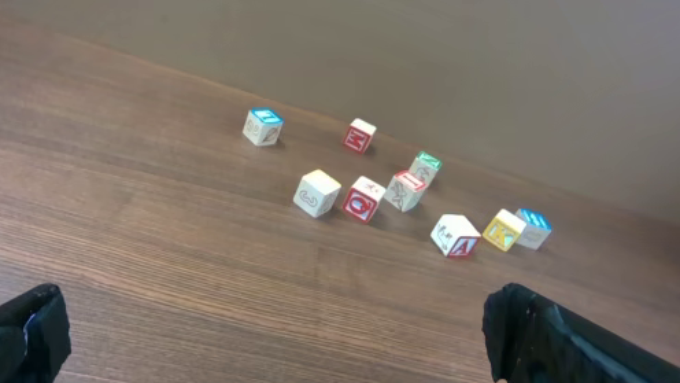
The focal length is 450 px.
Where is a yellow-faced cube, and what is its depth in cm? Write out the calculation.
Position in the image: (506, 228)
Edges: (494, 245), (513, 216)
Size in pixels = sqrt((513 - 494)**2 + (245 - 216)**2) = 35 px
True size ~ 3.7 cm
Depth = focal length * true size / size in pixels = 450 * 3.7 / 35 = 47.6 cm
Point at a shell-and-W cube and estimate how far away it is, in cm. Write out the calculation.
Position in the image: (262, 128)
Edges: (257, 145), (269, 108)
Size in pixels = sqrt((269 - 257)**2 + (145 - 108)**2) = 39 px
True size ~ 4.5 cm
Depth = focal length * true size / size in pixels = 450 * 4.5 / 39 = 51.9 cm
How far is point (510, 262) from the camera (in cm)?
46.6
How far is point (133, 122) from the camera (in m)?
0.462
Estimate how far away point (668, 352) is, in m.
0.421
